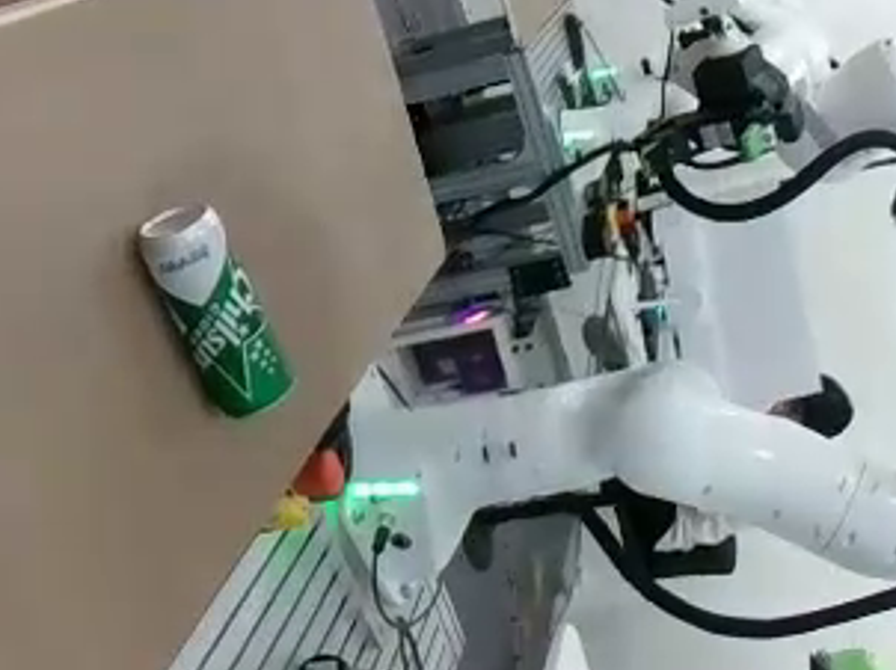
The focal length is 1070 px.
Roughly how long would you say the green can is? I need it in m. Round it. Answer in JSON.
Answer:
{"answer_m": 0.14}
